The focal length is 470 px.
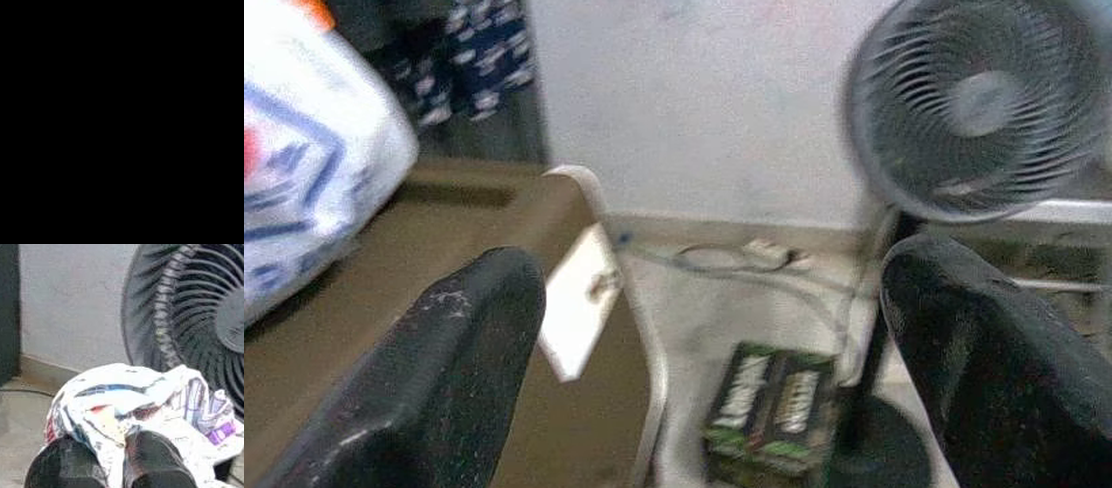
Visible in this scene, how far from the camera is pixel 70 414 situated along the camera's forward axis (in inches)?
3.58

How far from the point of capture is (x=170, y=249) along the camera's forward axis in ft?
1.593

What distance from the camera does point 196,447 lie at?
4.29 inches

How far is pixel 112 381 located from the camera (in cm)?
10.5

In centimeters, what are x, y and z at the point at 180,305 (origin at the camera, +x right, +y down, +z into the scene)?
(5.7, -5.9, 49.2)

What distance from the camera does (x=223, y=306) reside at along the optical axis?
470mm

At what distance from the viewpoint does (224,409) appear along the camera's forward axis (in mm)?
122

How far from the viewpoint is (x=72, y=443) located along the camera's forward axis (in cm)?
8.6

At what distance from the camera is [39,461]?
0.270 feet

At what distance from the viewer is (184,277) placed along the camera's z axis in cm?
48.8
